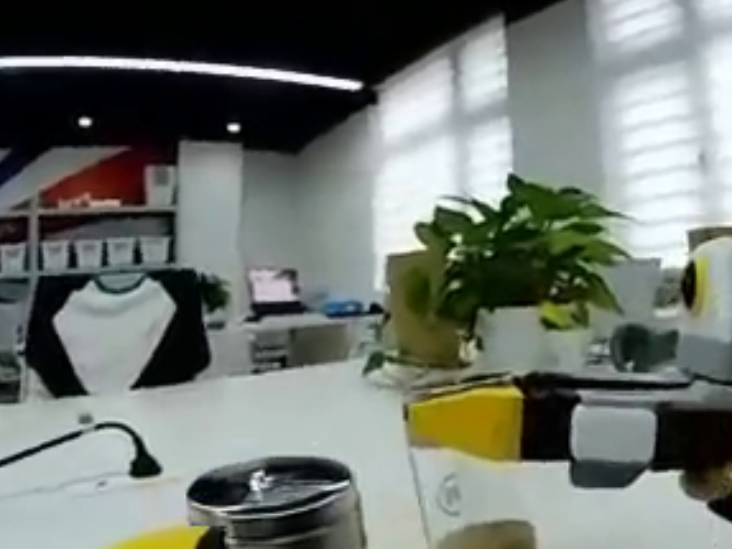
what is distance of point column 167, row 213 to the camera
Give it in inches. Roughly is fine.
195
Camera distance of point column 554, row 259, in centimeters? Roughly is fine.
85
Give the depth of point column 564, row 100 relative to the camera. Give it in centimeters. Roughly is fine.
273
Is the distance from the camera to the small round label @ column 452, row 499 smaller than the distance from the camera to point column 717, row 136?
yes
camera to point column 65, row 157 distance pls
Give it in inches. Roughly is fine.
183
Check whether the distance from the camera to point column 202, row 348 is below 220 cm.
yes
